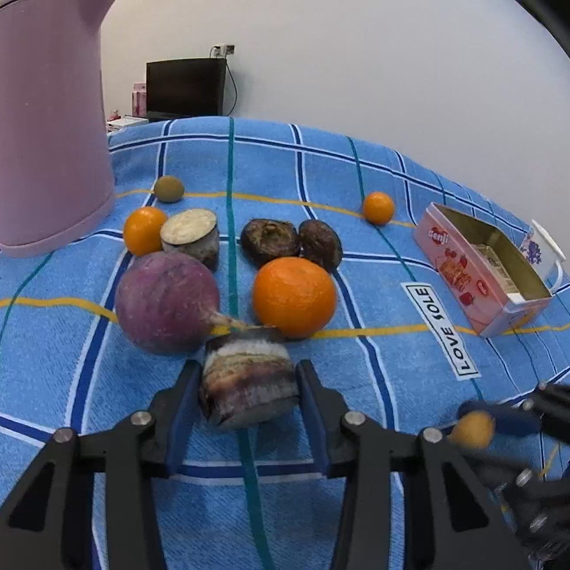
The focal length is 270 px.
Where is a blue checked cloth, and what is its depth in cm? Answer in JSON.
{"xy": [66, 367], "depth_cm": 11.1}
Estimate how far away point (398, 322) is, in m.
0.166
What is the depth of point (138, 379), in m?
0.117
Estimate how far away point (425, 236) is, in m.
0.242
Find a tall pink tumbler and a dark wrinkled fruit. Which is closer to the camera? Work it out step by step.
Tall pink tumbler: pixel (39, 202), depth: about 15.0 cm
Dark wrinkled fruit: pixel (322, 248), depth: about 17.2 cm
Comparison: 15.0 < 17.2
Answer: tall pink tumbler
